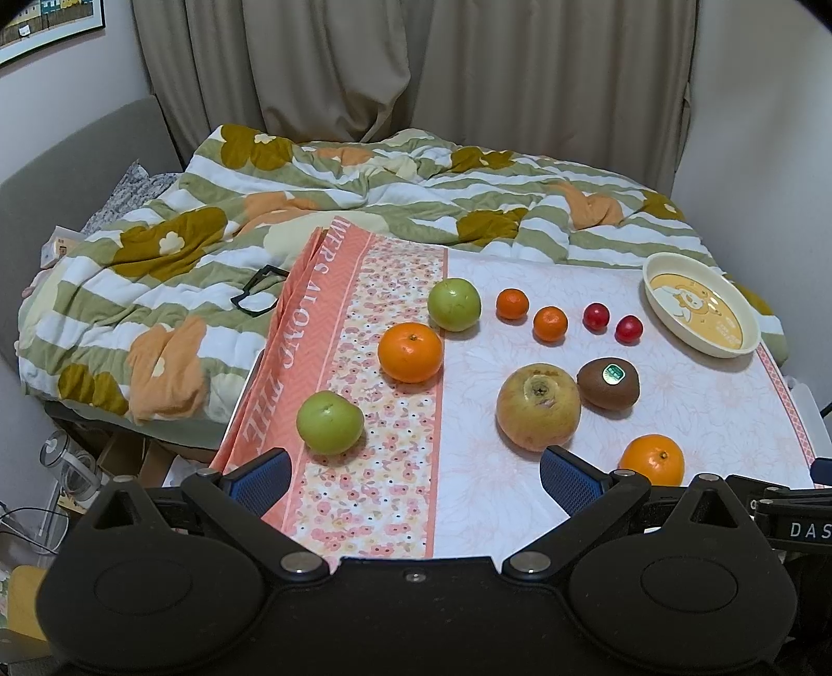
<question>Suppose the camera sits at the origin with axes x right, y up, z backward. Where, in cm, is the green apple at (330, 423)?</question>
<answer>[-6.4, -4.6, -28.5]</answer>
